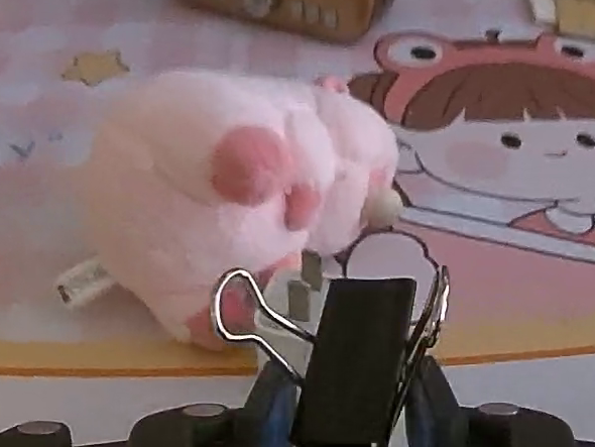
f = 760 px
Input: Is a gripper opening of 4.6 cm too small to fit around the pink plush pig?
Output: yes
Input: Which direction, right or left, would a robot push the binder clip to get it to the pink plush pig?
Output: left
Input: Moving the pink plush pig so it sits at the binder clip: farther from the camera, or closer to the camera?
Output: closer
